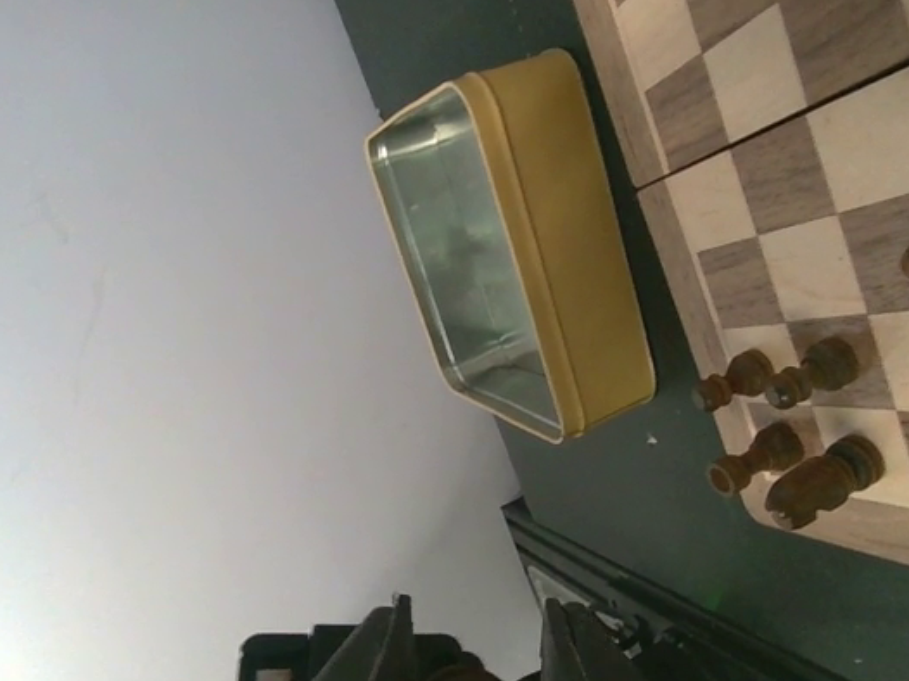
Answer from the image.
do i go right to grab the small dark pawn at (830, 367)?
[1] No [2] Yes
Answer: [2] Yes
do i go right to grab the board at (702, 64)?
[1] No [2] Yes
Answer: [2] Yes
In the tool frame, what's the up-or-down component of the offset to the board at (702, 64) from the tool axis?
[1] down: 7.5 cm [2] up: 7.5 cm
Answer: [2] up: 7.5 cm
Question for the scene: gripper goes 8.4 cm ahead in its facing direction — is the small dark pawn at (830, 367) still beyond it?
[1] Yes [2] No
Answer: [1] Yes
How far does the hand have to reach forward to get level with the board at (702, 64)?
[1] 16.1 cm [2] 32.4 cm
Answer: [1] 16.1 cm
